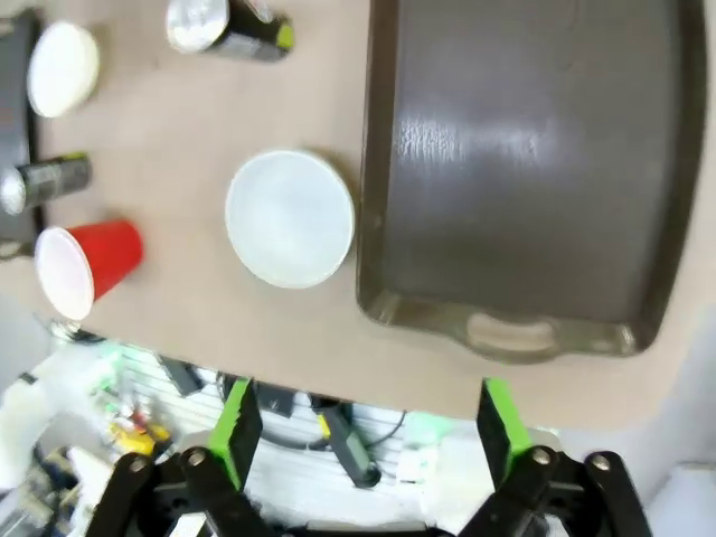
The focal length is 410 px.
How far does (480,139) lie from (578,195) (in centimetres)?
9.5

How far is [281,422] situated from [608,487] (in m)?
0.667

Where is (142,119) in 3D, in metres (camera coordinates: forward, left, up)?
(0.374, 0.240, 0.173)

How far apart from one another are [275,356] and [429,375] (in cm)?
16.7

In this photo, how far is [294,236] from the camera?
36.2cm

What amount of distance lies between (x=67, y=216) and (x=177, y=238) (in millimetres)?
209

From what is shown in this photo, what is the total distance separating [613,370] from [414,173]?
27.7 centimetres

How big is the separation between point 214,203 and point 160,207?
0.248ft

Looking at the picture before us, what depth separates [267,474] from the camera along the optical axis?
748 millimetres

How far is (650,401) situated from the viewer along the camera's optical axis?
13.74 inches

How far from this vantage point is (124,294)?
469mm

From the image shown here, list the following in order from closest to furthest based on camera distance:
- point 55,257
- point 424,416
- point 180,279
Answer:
point 55,257 → point 180,279 → point 424,416

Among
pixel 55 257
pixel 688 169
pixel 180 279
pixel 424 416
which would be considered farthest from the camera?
pixel 424 416

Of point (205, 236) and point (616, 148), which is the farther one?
point (205, 236)

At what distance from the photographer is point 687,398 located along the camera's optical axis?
1.246 metres

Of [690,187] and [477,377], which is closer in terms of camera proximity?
[690,187]

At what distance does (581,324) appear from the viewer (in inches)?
13.32

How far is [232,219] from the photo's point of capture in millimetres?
355

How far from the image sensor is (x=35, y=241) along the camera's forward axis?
0.468 m

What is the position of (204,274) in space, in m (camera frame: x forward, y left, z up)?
(0.422, 0.174, 0.003)

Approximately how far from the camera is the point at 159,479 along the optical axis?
8.4 centimetres

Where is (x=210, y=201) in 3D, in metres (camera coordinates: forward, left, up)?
(0.389, 0.155, 0.077)

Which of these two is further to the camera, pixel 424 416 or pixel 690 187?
pixel 424 416
